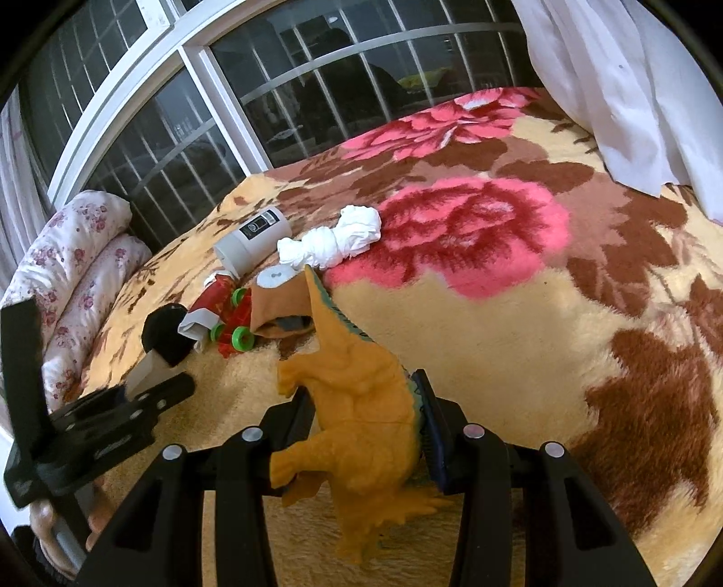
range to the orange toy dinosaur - 3.8 in
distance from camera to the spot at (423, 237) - 8.3 in
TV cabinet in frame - no
